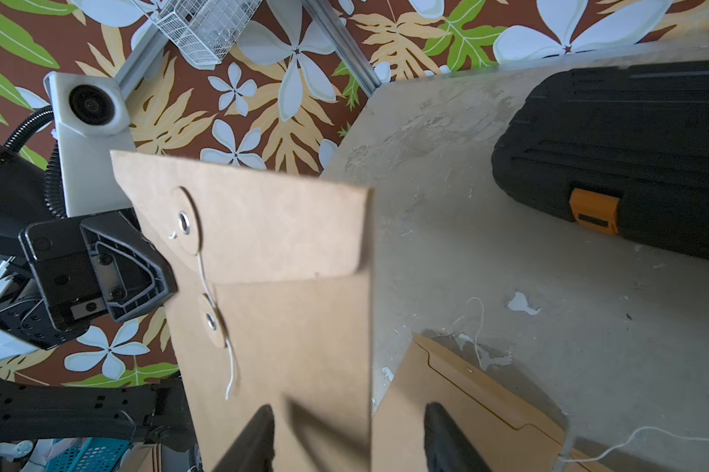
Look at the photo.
Query: Suppose the image is cut in two down the middle and only the left piece is saved. Is the orange latch in the saved piece?
Result: No.
Query: Does moving the orange latch to the image centre require decreasing its x-coordinate?
Result: Yes.
